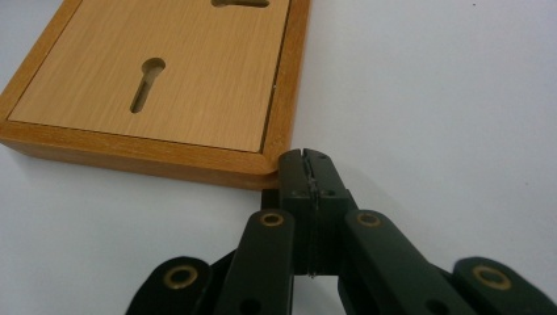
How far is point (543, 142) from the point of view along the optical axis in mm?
125

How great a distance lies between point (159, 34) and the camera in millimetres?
130

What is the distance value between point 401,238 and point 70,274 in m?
0.12

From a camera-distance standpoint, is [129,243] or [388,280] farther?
[129,243]

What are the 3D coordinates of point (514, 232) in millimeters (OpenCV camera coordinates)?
(93, 30, 111)

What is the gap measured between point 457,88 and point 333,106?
6.2 centimetres

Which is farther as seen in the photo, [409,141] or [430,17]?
[430,17]

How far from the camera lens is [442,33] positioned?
6.01 inches

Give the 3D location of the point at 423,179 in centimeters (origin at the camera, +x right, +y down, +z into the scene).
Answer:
(6.2, 0.9, 12.0)

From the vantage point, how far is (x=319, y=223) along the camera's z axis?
0.239 ft

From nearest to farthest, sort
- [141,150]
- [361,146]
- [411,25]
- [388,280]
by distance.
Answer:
[388,280], [141,150], [361,146], [411,25]

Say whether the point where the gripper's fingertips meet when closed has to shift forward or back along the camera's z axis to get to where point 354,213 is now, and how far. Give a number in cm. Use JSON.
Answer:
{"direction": "back", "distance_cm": 4.1}

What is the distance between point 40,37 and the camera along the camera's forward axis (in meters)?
0.13

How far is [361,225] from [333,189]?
1.3 centimetres

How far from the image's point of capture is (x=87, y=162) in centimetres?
12.0

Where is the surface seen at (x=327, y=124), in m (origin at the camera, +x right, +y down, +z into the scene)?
(0.023, -0.015, 0.132)

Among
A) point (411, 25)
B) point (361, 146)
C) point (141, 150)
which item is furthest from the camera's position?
point (411, 25)

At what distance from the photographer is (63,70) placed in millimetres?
123

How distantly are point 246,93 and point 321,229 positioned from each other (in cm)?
6.5

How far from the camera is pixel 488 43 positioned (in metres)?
0.15

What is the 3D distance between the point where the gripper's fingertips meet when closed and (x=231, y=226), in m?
0.04

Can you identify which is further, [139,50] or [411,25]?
[411,25]

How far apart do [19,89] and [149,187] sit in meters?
0.07

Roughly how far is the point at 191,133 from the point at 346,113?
7.1cm

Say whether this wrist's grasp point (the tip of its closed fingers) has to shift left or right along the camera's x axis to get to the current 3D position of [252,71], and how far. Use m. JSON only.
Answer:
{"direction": "left", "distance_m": 0.019}

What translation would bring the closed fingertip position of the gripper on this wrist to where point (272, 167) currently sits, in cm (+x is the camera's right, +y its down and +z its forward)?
(-1.1, -0.3, -1.3)

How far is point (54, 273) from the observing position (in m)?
0.11
